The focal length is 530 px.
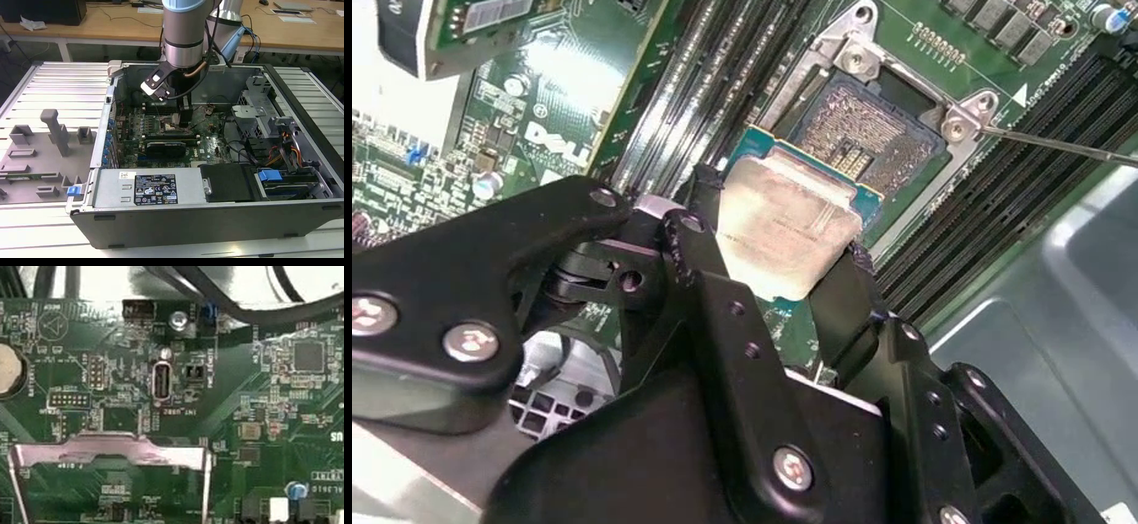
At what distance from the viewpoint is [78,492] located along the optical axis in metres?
0.20

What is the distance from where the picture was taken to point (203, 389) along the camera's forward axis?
21.2 centimetres

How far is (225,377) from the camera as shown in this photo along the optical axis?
0.21 meters

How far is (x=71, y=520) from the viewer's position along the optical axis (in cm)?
20.3

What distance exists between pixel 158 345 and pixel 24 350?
2.11 inches

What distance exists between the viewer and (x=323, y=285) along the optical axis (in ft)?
0.76

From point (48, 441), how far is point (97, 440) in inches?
0.80

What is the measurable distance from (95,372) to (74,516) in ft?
0.19

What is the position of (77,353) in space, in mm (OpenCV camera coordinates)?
(-38, -16, 214)

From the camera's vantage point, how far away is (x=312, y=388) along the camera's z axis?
0.697 ft

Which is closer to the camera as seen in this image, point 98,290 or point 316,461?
point 316,461

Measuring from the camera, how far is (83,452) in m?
0.20

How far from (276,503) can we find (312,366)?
5.9 centimetres

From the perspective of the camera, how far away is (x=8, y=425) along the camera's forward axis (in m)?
0.21

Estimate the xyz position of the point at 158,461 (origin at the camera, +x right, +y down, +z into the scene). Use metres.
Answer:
(-0.005, 0.026, 0.204)

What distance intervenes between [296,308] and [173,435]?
68 mm

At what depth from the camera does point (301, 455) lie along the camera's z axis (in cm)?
20.8

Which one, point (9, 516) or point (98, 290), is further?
point (98, 290)

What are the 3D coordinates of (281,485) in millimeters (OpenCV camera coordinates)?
(43, 36, 206)

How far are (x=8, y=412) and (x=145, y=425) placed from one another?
5.5cm
